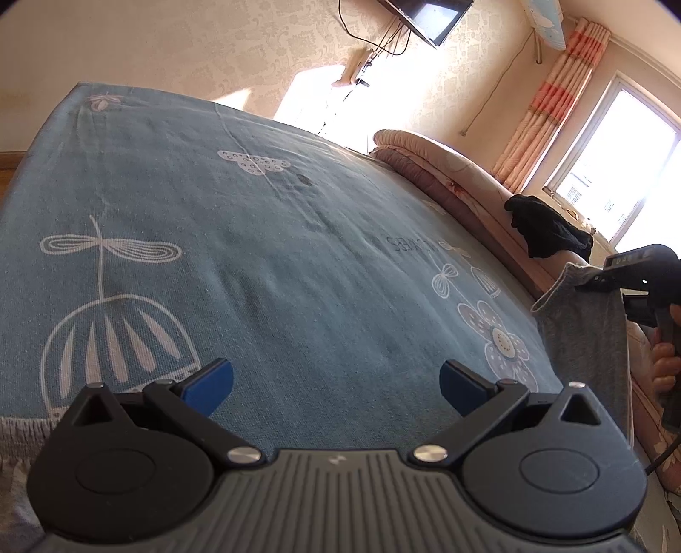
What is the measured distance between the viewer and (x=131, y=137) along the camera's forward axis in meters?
0.334

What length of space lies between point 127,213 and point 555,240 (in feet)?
2.967

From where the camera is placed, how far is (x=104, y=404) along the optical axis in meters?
0.068

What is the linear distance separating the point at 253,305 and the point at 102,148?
297 millimetres

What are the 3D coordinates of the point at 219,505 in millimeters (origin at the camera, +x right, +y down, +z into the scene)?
(-21, 39, 44)

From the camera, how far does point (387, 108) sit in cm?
160.2

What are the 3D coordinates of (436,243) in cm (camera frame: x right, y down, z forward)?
(19.4, -8.8, 59.5)

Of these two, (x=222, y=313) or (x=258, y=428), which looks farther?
(x=222, y=313)

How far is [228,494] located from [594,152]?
9.462 ft

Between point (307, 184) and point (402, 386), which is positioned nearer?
point (402, 386)

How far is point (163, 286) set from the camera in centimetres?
20.5

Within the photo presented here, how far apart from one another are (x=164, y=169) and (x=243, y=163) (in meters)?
0.144

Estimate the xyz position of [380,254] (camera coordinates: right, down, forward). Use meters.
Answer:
(0.059, -0.046, 0.423)

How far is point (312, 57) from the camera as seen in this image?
45.88 inches

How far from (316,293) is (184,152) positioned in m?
0.283

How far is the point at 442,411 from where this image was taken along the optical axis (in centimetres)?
25.1

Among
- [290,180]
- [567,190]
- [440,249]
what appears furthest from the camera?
[567,190]

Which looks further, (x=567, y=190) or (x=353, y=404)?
(x=567, y=190)

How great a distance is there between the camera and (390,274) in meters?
0.389

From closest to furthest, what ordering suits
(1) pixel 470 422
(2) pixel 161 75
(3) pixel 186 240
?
(1) pixel 470 422 < (3) pixel 186 240 < (2) pixel 161 75

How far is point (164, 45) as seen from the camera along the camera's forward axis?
31.10 inches

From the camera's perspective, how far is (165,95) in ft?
1.677

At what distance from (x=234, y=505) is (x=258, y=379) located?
0.153 metres
